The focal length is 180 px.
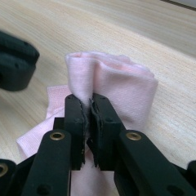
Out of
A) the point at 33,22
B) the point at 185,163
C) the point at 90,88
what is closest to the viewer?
the point at 90,88

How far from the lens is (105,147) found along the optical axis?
7.2 cm

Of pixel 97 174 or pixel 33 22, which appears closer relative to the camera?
pixel 97 174

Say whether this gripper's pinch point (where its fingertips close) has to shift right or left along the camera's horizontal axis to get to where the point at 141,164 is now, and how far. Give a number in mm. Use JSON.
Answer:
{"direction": "right", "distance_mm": 22}

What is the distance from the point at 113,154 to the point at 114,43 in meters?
0.110

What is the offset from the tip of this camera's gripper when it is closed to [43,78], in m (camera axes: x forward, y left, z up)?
(0.038, 0.039, 0.023)

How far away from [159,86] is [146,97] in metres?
0.047

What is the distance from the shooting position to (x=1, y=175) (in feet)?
0.159

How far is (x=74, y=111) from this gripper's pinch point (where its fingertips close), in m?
0.033

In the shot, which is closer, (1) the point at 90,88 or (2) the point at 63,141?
(2) the point at 63,141

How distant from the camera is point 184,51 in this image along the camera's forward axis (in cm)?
14.5

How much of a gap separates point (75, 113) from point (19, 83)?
49mm

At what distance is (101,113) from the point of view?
0.077m

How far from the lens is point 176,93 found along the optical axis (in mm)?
131

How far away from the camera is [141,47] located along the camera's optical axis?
0.152 metres

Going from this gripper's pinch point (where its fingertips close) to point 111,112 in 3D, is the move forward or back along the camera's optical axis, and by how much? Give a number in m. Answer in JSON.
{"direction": "back", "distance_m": 0.034}

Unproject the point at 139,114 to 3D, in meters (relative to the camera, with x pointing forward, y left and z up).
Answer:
(0.095, -0.021, -0.009)

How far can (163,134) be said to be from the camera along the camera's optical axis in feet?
0.392

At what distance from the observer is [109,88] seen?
91mm

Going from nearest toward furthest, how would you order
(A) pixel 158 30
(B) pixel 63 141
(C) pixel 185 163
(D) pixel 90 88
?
(B) pixel 63 141
(D) pixel 90 88
(C) pixel 185 163
(A) pixel 158 30

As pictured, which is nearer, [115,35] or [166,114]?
[166,114]

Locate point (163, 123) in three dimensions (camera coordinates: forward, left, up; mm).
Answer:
(123, -42, -17)

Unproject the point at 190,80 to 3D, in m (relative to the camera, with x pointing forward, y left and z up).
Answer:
(0.134, -0.063, 0.012)

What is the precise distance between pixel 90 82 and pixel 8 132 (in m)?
0.088

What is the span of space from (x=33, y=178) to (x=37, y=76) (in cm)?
12.0

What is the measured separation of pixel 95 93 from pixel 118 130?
28 millimetres

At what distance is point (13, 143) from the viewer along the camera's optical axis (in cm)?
12.7
